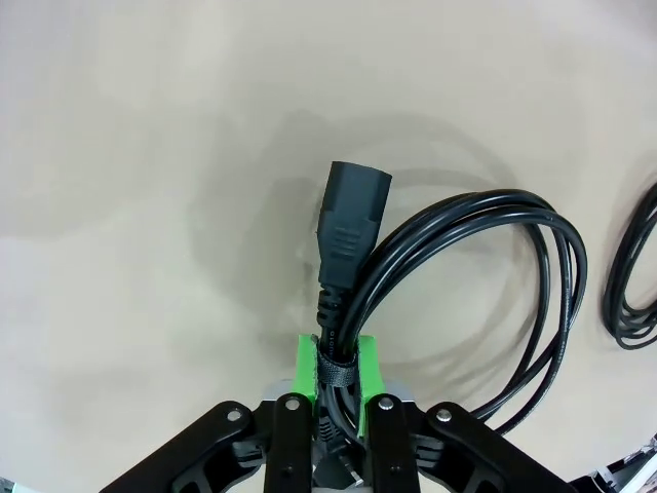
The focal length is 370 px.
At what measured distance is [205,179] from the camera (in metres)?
0.14

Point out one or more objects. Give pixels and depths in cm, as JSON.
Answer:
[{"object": "strap", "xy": [338, 373], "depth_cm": 13.1}]

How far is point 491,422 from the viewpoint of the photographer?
0.24 meters

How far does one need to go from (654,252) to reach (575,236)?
0.500 ft

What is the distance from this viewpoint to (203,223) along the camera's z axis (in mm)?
150

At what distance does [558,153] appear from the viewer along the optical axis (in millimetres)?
161

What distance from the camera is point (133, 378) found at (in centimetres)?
17.8

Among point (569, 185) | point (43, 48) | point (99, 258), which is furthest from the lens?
point (569, 185)

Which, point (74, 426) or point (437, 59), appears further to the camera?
point (74, 426)

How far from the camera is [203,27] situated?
11.7cm

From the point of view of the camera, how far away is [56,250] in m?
0.14

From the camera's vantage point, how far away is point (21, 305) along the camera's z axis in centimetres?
14.9

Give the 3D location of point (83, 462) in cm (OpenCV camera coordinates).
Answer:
(-18.6, 15.6, 20.6)

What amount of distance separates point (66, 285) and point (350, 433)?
14.9 centimetres

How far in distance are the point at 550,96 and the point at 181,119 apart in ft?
0.55

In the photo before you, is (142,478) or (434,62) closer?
(142,478)

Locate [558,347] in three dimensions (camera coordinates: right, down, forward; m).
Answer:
(0.125, 0.051, 0.175)

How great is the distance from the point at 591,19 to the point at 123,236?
0.830 feet
